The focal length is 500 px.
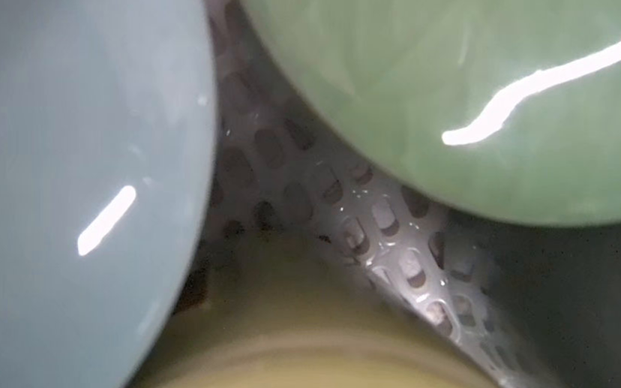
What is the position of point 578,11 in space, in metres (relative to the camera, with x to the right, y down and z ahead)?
(0.022, -0.014, 0.042)

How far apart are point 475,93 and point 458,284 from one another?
0.349 feet

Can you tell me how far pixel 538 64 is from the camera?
4.2 centimetres

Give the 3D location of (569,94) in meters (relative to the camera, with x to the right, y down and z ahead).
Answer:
(0.022, -0.008, 0.043)

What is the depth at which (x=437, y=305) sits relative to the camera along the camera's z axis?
141 millimetres

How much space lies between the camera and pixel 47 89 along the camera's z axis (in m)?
0.038

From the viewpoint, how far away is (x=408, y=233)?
0.450 feet

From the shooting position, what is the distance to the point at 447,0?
1.60 inches

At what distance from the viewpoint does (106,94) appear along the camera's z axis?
3.9cm

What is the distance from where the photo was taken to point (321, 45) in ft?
0.136

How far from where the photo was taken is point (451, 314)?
0.466ft

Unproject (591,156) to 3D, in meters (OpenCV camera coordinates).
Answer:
(0.024, -0.003, 0.045)

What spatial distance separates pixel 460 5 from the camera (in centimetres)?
4.1
